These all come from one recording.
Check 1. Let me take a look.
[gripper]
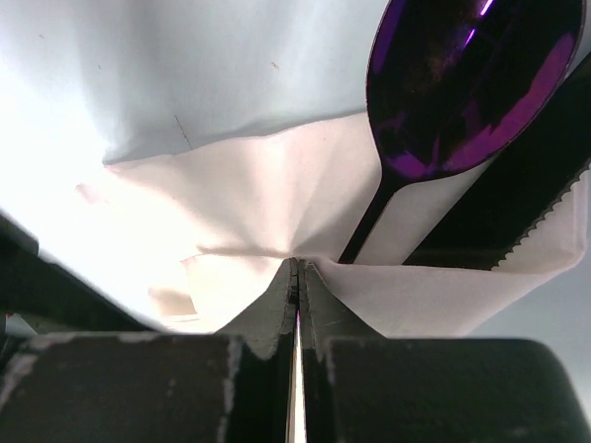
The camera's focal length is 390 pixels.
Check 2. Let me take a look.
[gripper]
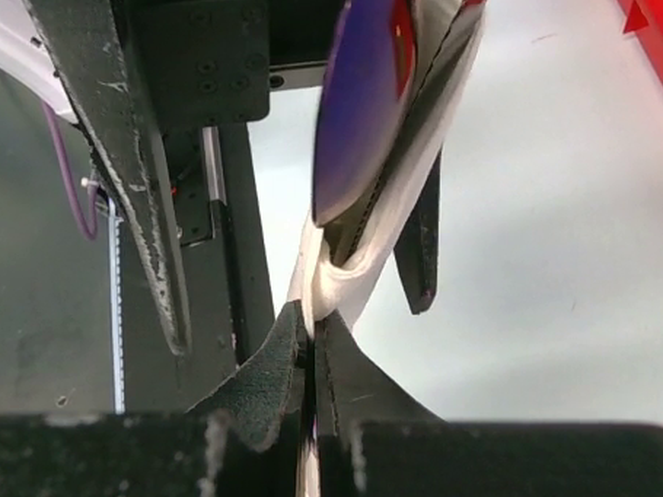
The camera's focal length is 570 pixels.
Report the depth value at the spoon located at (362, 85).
0.098m
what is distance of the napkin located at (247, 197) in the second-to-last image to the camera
0.149m
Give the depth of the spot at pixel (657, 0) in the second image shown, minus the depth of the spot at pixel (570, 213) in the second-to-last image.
0.373m
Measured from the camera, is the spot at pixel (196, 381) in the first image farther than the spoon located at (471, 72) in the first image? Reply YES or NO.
NO
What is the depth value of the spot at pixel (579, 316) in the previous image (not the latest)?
0.101m
